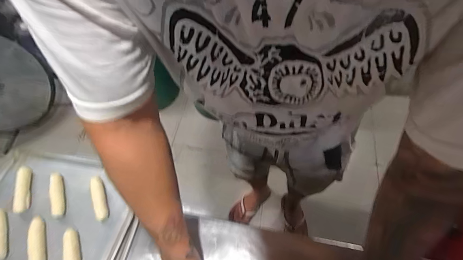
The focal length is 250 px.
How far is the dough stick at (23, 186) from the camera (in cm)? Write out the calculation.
Opposite edges: (24, 165), (20, 212)
True size ≈ 9.7 cm
Apparent size = √((24 - 20)² + (212 - 165)²) = 47 px
Distance = focal length × true size / apparent size = 250 × 9.7 / 47 = 51.6 cm
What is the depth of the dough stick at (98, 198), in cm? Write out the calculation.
Opposite edges: (94, 176), (102, 221)
True size ≈ 8.8 cm
Apparent size = √((102 - 94)² + (221 - 176)²) = 46 px
Distance = focal length × true size / apparent size = 250 × 8.8 / 46 = 47.8 cm
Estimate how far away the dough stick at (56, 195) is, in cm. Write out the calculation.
Opposite edges: (55, 172), (58, 217)
True size ≈ 8.9 cm
Apparent size = √((58 - 55)² + (217 - 172)²) = 45 px
Distance = focal length × true size / apparent size = 250 × 8.9 / 45 = 49.4 cm
